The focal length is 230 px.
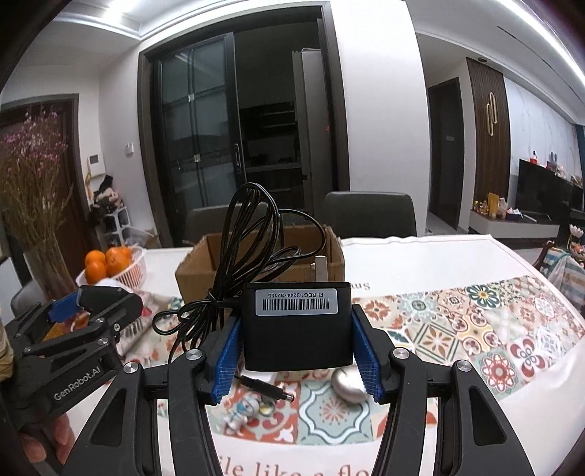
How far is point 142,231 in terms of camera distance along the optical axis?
1529mm

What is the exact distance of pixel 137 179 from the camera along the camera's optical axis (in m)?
1.443

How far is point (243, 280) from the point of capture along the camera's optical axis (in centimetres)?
11.3

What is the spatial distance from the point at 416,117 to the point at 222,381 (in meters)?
1.637

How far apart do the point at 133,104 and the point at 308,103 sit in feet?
4.644

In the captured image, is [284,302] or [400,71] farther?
[400,71]

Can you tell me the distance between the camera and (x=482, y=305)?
34.1cm

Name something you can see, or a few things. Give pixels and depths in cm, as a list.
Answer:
- patterned mat (475,329): 29.4 cm
- corded adapter (297,321): 9.4 cm
- small figurine (243,412): 21.6 cm
- white table (420,257): 55.2 cm

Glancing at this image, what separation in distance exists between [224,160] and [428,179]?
1449 millimetres

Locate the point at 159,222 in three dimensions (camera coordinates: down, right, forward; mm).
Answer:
(-248, -1133, 1618)

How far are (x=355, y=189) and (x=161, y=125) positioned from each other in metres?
1.572

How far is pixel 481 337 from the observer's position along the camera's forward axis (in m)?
0.275

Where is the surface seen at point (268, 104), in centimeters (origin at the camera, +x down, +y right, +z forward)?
(-111.9, -21.1, 143.4)

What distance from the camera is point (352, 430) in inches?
7.86

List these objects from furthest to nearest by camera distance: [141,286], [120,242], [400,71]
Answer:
[120,242] → [400,71] → [141,286]

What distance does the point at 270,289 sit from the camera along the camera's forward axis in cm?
9.8

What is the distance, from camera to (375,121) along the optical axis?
1186mm

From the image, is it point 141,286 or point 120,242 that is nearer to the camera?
point 141,286
